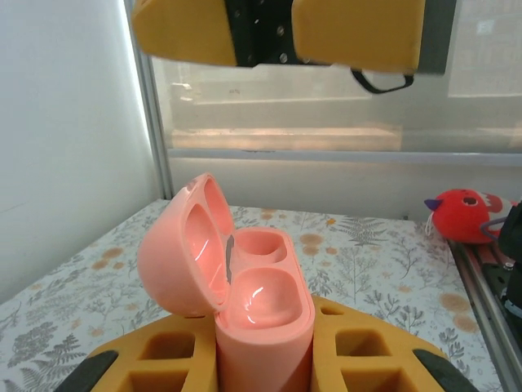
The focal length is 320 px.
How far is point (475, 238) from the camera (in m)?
0.551
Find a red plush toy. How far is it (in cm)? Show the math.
Location: (468, 217)
Edge pixels: (461, 242), (473, 190)
Span in pixels = sqrt((473 - 461)**2 + (242 - 190)**2) = 53 px
Physical span ~ 9.7 cm
Distance from the camera = focal length * physical span / span in pixels = 320 * 9.7 / 53 = 58.6 cm
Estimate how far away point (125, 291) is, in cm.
52.9
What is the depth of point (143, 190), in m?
0.887
